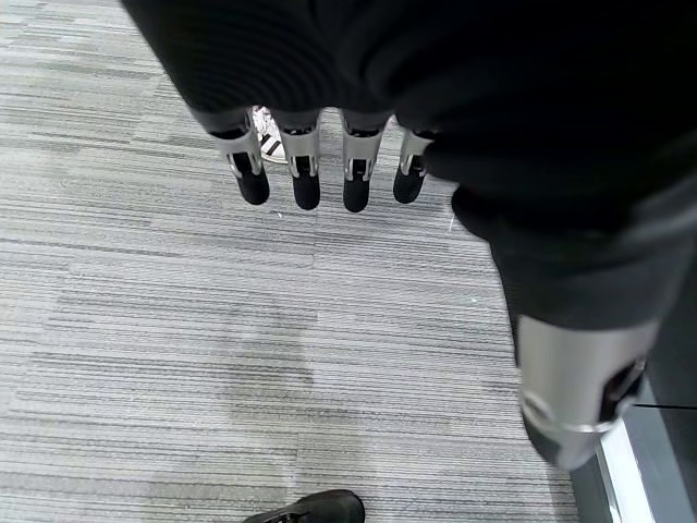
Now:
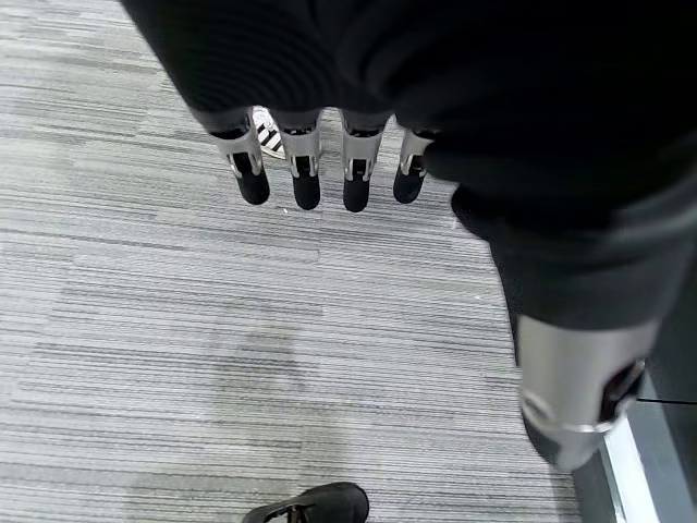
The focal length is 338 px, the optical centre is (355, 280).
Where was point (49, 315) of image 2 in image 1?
[45, 324]
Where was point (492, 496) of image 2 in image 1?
[489, 502]
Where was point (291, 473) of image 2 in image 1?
[287, 480]
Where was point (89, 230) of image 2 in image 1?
[84, 238]
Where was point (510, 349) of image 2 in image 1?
[508, 352]
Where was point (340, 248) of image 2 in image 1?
[335, 253]
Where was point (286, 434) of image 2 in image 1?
[282, 441]
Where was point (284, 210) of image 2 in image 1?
[279, 215]
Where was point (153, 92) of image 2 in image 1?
[146, 97]
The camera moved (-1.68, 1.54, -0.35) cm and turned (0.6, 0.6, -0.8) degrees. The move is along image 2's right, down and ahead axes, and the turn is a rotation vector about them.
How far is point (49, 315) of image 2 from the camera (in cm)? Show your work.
Same point in image 1: (45, 324)
Lens distortion: small
With the camera's turn undone = (45, 324) rotated by (-0.6, -0.6, 0.8) degrees = (37, 324)
Parallax in x = 37 − 49 = -12 px
Pixels from centre = 37 − 355 = -318 px
Depth = (focal length × move right − pixels from centre × move ahead) / parallax = (338 × (-1.68) − (-318) × (-0.35)) / (-12) = (-567.84 − 111.3) / (-12) = -679.14 / (-12) = 56.6 cm
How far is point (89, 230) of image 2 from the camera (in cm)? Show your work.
Same point in image 1: (84, 238)
Lens distortion: small
With the camera's turn undone = (84, 238) rotated by (-0.6, -0.6, 0.8) degrees = (79, 237)
Parallax in x = 79 − 89 = -10 px
Pixels from centre = 79 − 355 = -276 px
Depth = (focal length × move right − pixels from centre × move ahead) / parallax = (338 × (-1.68) − (-276) × (-0.35)) / (-10) = (-567.84 − 96.6) / (-10) = -664.44 / (-10) = 66.4 cm
